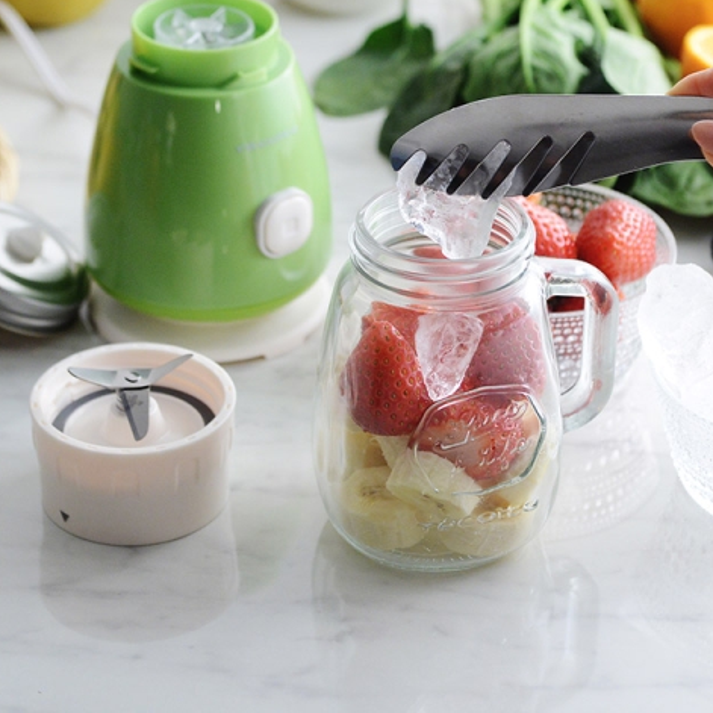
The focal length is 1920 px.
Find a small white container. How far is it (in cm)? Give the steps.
Location: (126, 467)
Edge pixels: (40, 468), (232, 427)
Size in pixels = √((232 − 40)² + (468 − 427)²) = 196 px
True size ≈ 7.4 cm
Depth = focal length × true size / size in pixels = 1920 × 7.4 / 196 = 72.5 cm
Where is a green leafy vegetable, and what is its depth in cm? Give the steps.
Location: (518, 58)
Edge pixels: (327, 67), (672, 79)
Size in pixels = √((672 − 327)² + (79 − 67)²) = 345 px
True size ≈ 17.5 cm
Depth = focal length × true size / size in pixels = 1920 × 17.5 / 345 = 97.4 cm
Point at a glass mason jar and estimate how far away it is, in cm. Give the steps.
Location: (451, 391)
Edge pixels: (412, 566), (506, 200)
Size in pixels = √((506 − 412)² + (566 − 200)²) = 378 px
True size ≈ 13.6 cm
Depth = focal length × true size / size in pixels = 1920 × 13.6 / 378 = 69.1 cm
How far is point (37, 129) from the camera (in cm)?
98.3
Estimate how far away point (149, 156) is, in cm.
78.1
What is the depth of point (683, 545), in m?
0.740
